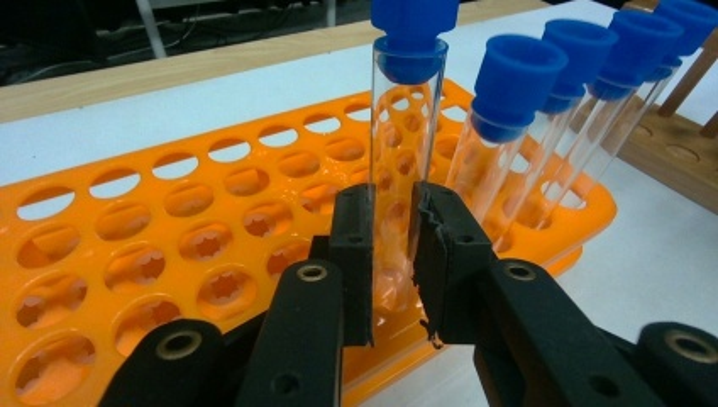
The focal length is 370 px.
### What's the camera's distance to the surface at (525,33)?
Depth: 40.2 centimeters.

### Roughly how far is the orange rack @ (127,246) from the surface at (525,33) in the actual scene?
About 43.4 centimeters.

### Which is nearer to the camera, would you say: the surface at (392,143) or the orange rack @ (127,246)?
Going with the surface at (392,143).

